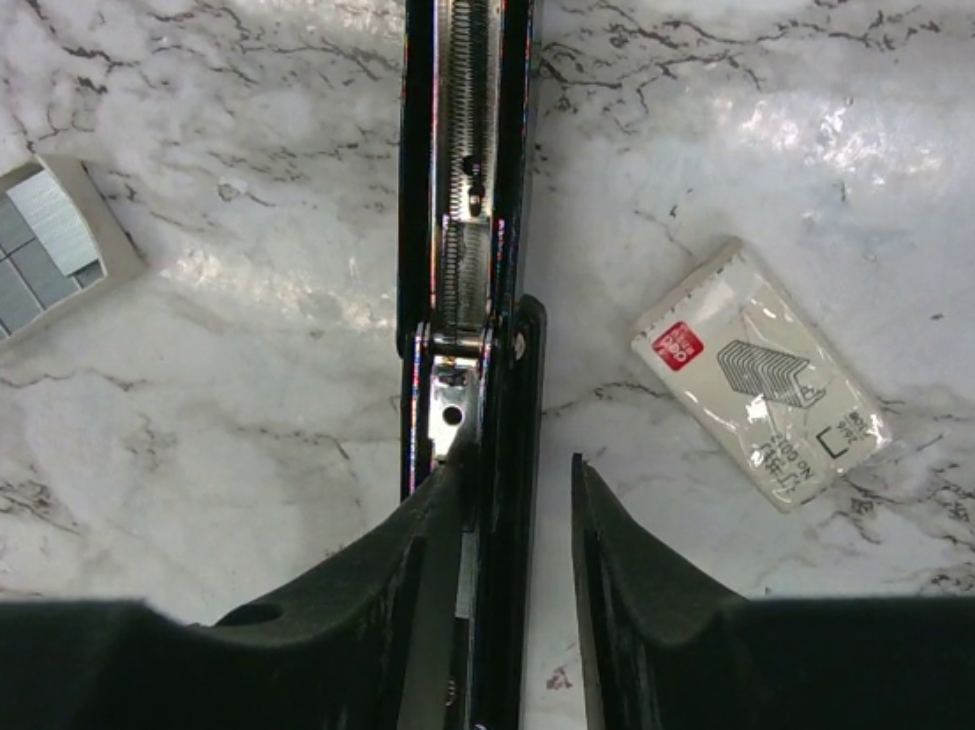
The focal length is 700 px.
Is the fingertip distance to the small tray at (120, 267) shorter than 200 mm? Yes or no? yes
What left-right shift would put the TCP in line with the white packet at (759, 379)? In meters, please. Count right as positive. +0.052
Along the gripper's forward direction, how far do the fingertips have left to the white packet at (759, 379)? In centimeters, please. 1.5
